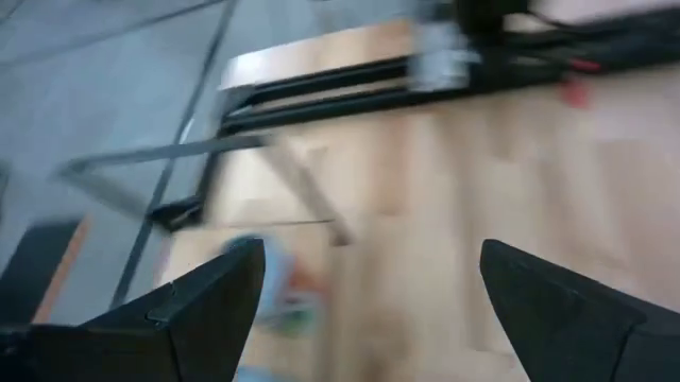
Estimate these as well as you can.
Identify whichever of the spot at pixel 592,106 and the spot at pixel 184,193 lies farther from the camera. spot at pixel 184,193
How big is the depth gap between the spot at pixel 168,66 and the spot at pixel 228,134? [centimeters] Number only. 194.1
Judging by depth only, is the spot at pixel 72,244 nearer to the viewer than the spot at pixel 544,235? Yes or no? No.
How far do you reckon the spot at pixel 205,309 is from the spot at pixel 544,235? [centimeters] Number only. 31.2
Distance from the spot at pixel 72,244 to the spot at pixel 168,66? [centimeters] Number only. 135.5
